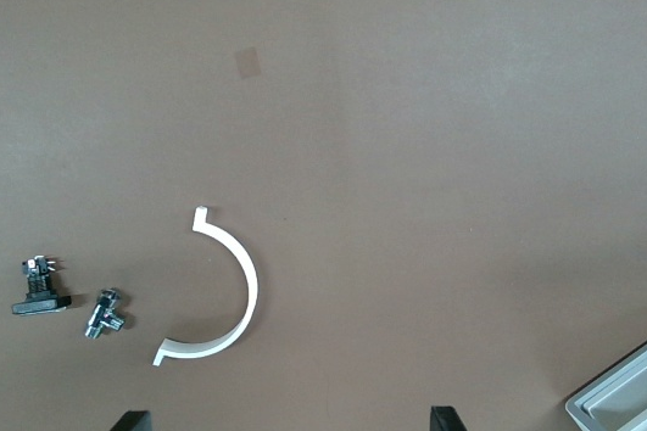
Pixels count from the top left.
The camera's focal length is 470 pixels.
Prompt: Should an alarm that triggers when the curved white plastic strip is right of the gripper in the camera view stay silent?
Response: yes

Prompt: Suppose the planner flips the frame vertically. Which side, left or right, holds the curved white plastic strip?
Response: left

